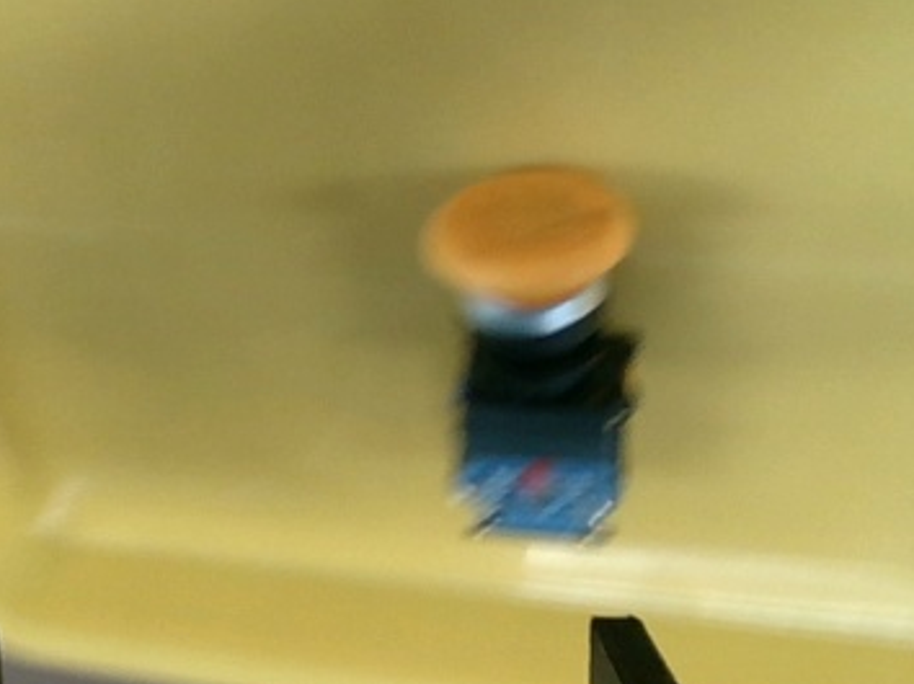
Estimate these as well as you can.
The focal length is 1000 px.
Judging by the photo, is the yellow tray at pixel 78,3 more to the left or more to the right than the yellow button?
Left.

Can you tell me whether moving the gripper 3.2 centimeters forward would leave its fingertips short of the yellow tray at pixel 78,3? (yes/no)
Yes.

Does a forward translation of 6.6 centimeters carry the gripper's fingertips past the point level with the yellow button? (yes/no)
Yes.

In the frame, which way do you look from the yellow button to find the yellow tray at pixel 78,3: down or up?
Up.

